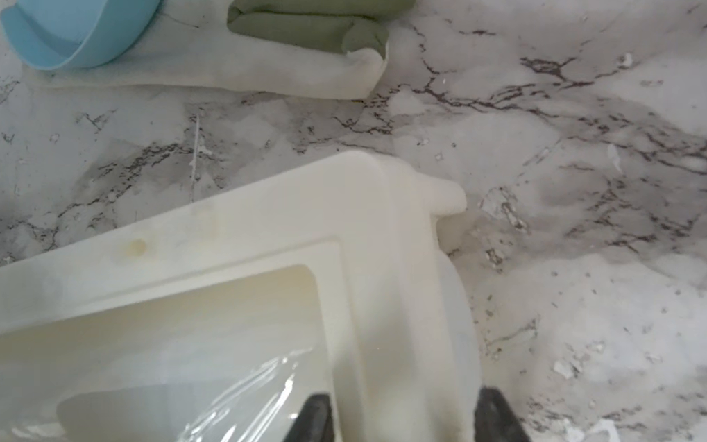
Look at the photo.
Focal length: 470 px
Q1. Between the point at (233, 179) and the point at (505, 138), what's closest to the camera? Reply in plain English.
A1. The point at (505, 138) is closer.

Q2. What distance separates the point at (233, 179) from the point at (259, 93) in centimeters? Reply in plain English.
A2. It comes to 3.8 cm.

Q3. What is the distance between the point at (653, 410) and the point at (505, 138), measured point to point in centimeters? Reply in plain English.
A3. I get 8.8 cm.

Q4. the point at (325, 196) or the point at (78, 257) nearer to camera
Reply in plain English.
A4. The point at (325, 196), I think.

